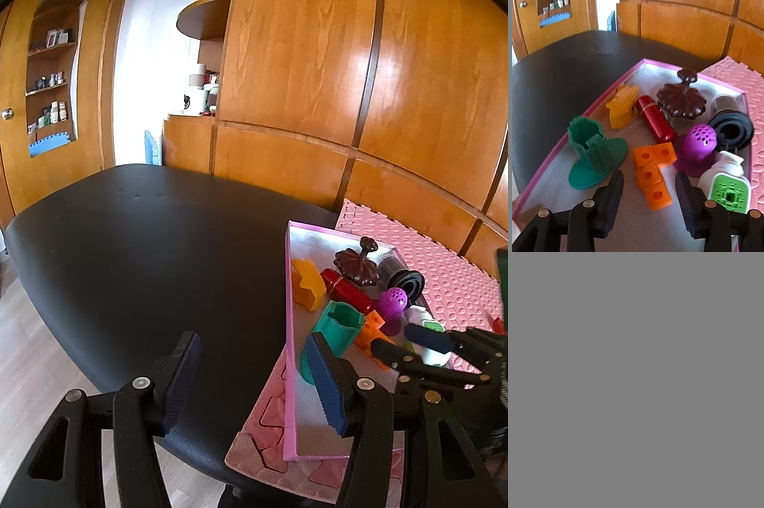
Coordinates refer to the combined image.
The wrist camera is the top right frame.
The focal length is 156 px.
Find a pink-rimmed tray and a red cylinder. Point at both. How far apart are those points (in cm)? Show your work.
Pink-rimmed tray: pixel (592, 113), depth ~ 17.4 cm
Red cylinder: pixel (656, 120), depth ~ 17.0 cm
Offset in the image plane ~ 7.6 cm
Depth offset = 17.4 - 17.0 = 0.4 cm
Straight-line distance = sqrt(offset in the image plane**2 + depth offset**2) = sqrt(7.6**2 + 0.4**2) = 7.6 cm
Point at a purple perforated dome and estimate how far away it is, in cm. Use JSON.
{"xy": [699, 147], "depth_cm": 14.0}
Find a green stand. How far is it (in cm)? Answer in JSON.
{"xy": [594, 153], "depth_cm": 11.6}
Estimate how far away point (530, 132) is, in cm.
22.0
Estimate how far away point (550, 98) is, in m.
0.28
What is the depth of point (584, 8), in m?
1.19
